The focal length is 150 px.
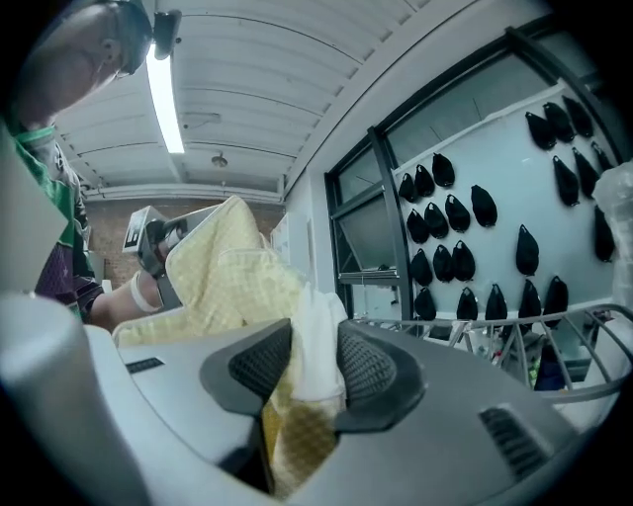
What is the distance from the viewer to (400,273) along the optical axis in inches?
42.66

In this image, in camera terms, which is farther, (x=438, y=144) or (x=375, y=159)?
(x=375, y=159)

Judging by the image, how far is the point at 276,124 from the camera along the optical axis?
1.449 meters

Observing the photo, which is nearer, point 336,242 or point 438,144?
point 438,144

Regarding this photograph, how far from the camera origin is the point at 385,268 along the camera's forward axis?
158.2 centimetres

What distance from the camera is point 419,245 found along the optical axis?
1.039 m

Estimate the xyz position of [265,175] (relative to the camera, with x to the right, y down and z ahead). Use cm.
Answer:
(-86.2, -131.8, 244.0)

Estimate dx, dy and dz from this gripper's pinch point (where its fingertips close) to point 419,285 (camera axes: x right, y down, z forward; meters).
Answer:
(0.843, 0.230, 0.916)

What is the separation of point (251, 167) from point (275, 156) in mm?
469

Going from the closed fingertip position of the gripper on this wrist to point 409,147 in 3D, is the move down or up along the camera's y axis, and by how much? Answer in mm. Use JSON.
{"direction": "up", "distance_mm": 1006}

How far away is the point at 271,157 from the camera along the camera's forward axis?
2.022 metres

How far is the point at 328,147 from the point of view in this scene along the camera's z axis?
1583 millimetres

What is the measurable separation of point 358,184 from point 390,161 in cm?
56.0

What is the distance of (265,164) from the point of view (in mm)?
2162

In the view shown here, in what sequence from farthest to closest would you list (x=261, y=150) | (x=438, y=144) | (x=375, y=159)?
1. (x=261, y=150)
2. (x=375, y=159)
3. (x=438, y=144)

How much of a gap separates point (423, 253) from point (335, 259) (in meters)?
1.054

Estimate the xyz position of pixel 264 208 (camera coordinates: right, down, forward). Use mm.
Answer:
(-951, -796, 2747)

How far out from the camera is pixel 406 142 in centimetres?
112.4

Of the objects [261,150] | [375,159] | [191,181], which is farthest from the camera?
[191,181]

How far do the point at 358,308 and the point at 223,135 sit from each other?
2.833 m

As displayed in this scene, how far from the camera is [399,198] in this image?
3.729ft

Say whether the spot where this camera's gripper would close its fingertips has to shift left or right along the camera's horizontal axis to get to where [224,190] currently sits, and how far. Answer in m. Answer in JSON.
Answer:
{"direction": "left", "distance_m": 1.407}

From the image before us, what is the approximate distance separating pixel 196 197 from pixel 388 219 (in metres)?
2.877

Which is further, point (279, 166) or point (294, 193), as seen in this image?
point (294, 193)

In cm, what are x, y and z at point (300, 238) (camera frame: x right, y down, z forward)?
(-16.4, -12.7, 176.0)

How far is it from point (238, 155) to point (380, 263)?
244.2 cm

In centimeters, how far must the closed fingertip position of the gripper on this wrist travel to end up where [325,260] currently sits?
175.2
